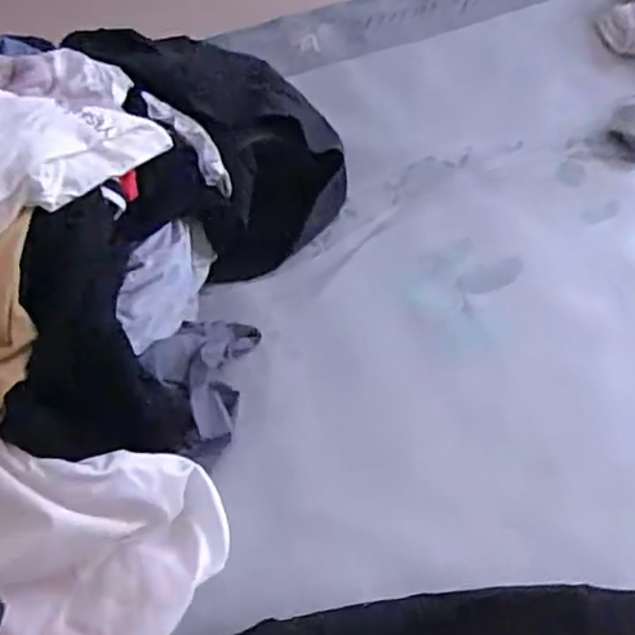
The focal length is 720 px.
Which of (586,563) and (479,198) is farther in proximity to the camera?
(479,198)

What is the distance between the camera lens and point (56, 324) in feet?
2.421

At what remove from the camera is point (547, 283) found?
882mm

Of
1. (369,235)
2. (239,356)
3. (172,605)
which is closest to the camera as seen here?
(172,605)

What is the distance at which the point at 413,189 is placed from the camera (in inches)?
37.83

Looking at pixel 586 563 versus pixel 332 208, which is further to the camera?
pixel 332 208

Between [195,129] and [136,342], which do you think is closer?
[136,342]

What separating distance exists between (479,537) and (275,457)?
0.234m

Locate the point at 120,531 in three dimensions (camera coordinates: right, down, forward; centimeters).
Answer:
(-18.9, 20.4, 70.8)

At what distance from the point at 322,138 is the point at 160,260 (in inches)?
11.44

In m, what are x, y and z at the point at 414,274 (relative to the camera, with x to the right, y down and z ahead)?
(0.123, -0.056, 0.904)

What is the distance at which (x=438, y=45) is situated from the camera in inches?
41.77

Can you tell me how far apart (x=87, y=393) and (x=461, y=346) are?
423mm

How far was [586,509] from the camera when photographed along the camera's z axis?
0.757 metres

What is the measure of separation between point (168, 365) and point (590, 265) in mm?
524

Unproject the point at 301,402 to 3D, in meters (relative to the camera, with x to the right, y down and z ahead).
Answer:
(-0.018, 0.096, 0.834)

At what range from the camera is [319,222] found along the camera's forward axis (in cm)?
91.4

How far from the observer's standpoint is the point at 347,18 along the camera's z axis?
3.579ft

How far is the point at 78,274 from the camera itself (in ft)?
2.400

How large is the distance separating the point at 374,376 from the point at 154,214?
310 mm

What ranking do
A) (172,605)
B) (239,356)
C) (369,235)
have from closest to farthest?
1. (172,605)
2. (239,356)
3. (369,235)

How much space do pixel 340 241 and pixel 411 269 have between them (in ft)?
0.322

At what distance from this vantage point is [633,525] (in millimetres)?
741
